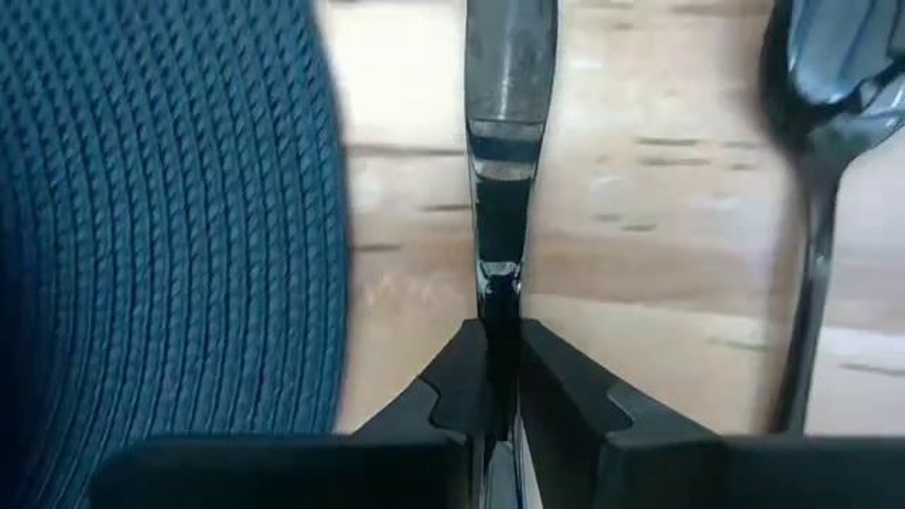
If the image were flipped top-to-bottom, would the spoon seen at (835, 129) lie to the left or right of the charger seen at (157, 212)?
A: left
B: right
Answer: B
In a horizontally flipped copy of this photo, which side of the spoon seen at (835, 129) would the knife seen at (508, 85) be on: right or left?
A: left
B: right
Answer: B
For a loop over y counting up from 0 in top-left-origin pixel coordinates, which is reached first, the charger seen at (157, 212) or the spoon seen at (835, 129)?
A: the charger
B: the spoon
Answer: B
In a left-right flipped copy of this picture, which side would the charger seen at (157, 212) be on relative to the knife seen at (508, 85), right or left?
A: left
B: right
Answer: B
